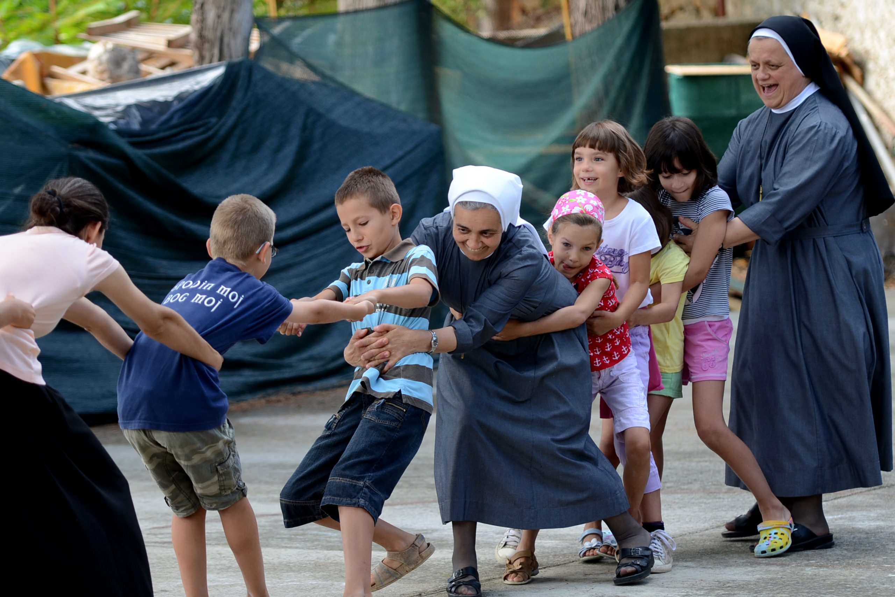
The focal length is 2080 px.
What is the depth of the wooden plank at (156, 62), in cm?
2253.1
